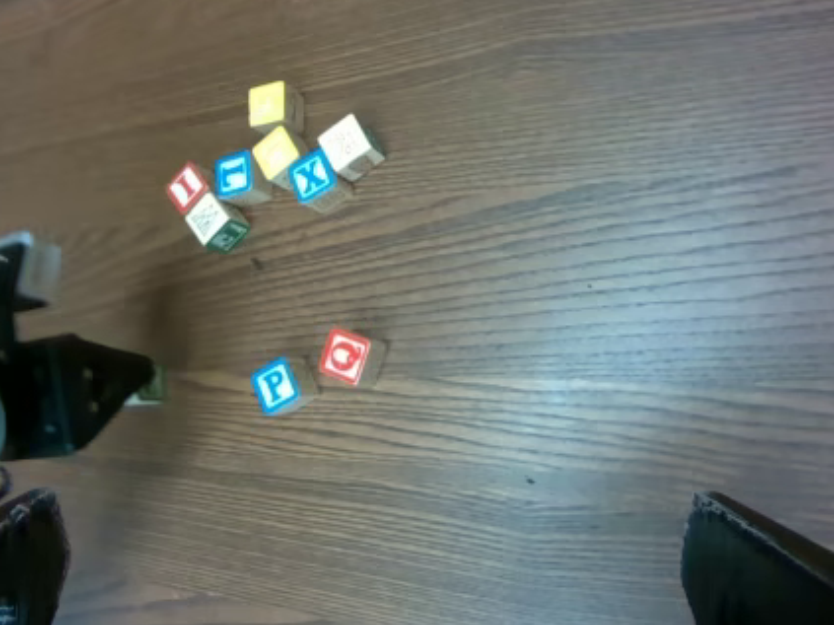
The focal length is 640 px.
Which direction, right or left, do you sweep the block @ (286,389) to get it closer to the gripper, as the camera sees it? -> Right.
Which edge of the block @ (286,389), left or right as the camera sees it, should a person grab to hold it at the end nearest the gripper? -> Right.
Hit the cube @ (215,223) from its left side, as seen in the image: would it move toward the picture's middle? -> Yes.
